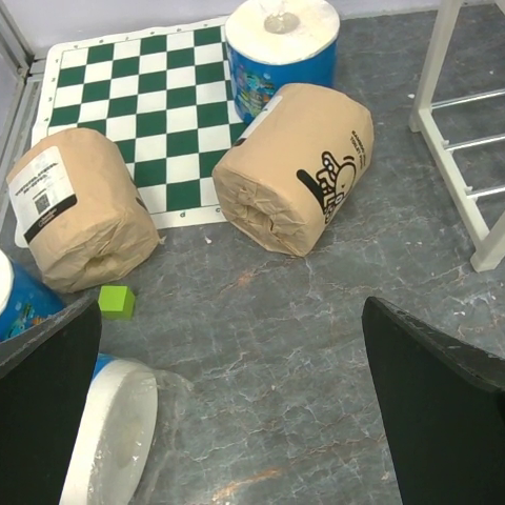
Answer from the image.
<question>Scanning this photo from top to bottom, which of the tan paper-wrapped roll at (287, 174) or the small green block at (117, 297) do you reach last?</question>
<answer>the small green block</answer>
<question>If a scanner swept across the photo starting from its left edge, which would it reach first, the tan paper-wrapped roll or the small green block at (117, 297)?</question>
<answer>the small green block</answer>
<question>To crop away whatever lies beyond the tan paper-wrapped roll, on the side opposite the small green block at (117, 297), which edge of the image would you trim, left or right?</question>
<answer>right</answer>
